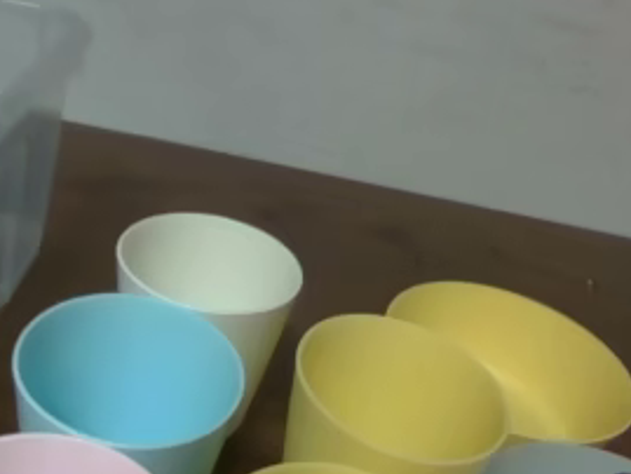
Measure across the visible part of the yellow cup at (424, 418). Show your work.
Actual span ≈ 7.6 cm
Edge pixels: (296, 374), (500, 445)
Apparent span = √((500 - 296)² + (445 - 374)²) = 216 px
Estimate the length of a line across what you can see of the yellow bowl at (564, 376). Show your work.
Actual span ≈ 10.4 cm
Edge pixels: (453, 282), (601, 439)
Apparent span = √((601 - 453)² + (439 - 282)²) = 216 px
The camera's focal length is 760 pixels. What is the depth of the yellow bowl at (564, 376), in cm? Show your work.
Distance = focal length · actual span / apparent span = 760 · 10.4 / 216 = 36.6 cm
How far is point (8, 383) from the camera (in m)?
0.351
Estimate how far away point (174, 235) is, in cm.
34.0
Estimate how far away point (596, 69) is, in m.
0.550
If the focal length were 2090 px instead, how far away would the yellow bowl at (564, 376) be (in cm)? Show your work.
Distance = focal length · actual span / apparent span = 2090 · 10.4 / 216 = 100.6 cm
